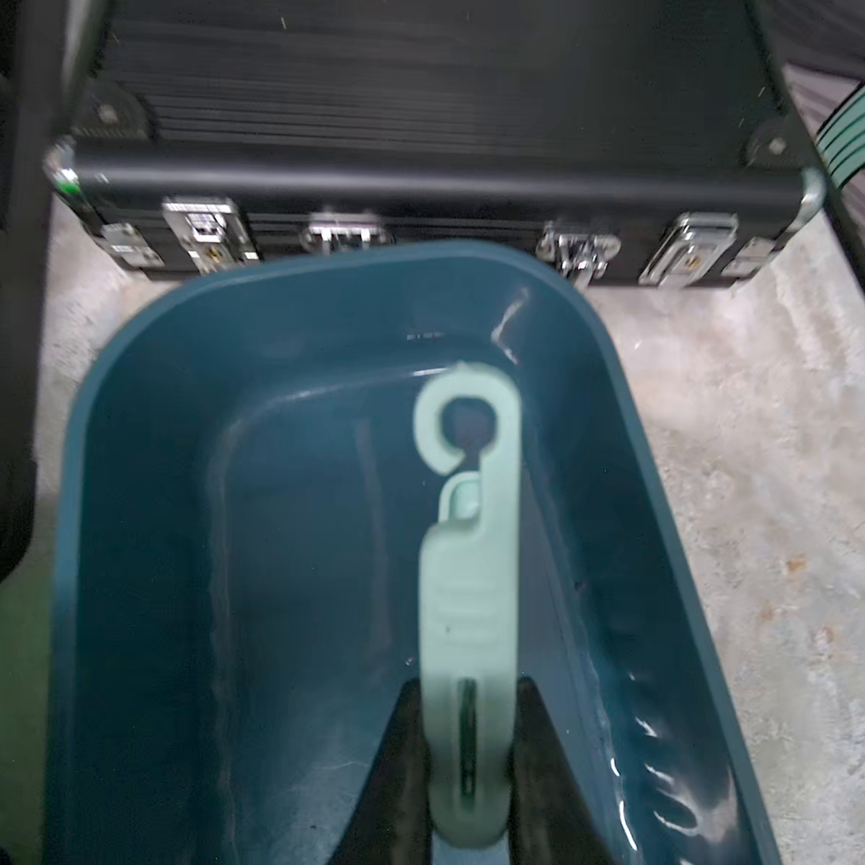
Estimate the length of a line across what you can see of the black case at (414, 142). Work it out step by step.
True span: about 29.2 cm
Endpoints: (60, 142), (808, 142)
Apparent span = 808 - 60 = 748 px
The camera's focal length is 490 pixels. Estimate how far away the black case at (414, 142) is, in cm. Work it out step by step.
Depth = focal length * true span / apparent span = 490 * 29.2 / 748 = 19.1 cm
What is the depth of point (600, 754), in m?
0.18
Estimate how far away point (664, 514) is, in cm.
14.9
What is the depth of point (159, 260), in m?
0.20
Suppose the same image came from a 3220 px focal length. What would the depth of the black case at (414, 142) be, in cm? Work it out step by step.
Depth = focal length * true span / apparent span = 3220 * 29.2 / 748 = 125.7 cm
